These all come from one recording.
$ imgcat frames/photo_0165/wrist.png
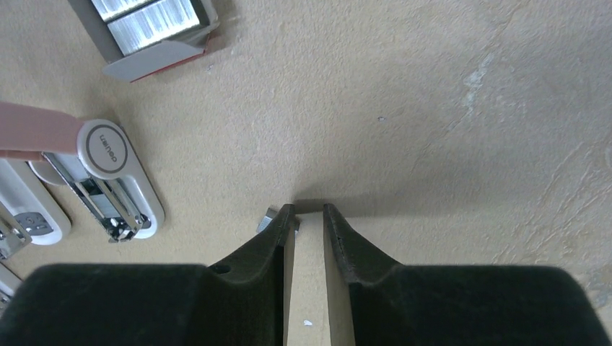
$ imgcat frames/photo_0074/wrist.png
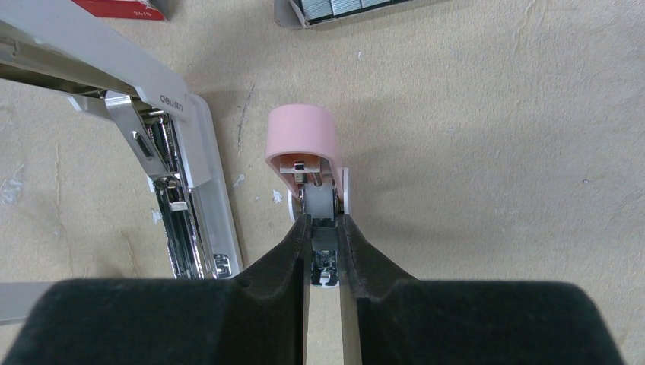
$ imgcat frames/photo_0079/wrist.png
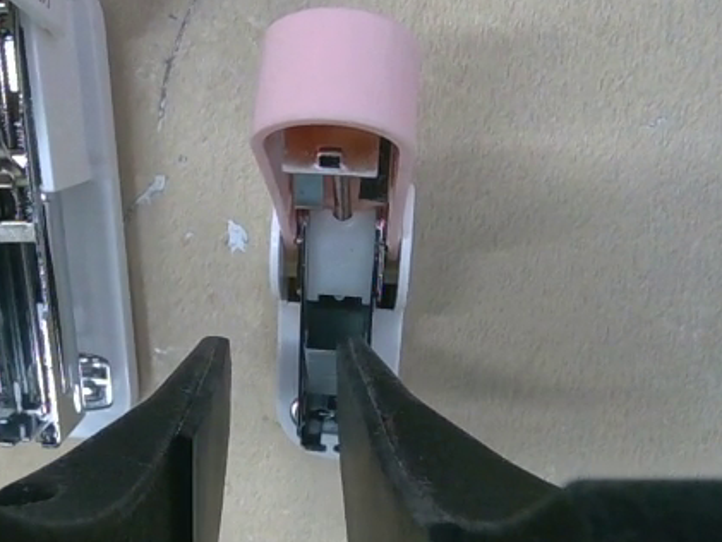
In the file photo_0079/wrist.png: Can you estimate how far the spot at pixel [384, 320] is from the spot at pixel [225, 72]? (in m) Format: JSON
{"answer_m": 0.063}
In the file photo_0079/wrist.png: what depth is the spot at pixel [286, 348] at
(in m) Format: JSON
{"answer_m": 0.158}
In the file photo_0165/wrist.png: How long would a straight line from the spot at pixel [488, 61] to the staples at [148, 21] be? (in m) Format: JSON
{"answer_m": 0.124}
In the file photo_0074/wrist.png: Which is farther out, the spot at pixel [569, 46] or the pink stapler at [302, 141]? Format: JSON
{"answer": "spot at pixel [569, 46]"}
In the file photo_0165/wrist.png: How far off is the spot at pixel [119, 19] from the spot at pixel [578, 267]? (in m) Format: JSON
{"answer_m": 0.229}
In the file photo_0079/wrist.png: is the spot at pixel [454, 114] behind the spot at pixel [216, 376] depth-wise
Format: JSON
{"answer": true}
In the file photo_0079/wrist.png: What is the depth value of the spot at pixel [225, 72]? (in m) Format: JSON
{"answer_m": 0.159}
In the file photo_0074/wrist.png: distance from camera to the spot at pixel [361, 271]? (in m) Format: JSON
{"answer_m": 0.084}
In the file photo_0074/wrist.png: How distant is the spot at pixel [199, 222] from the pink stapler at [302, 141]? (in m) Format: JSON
{"answer_m": 0.086}
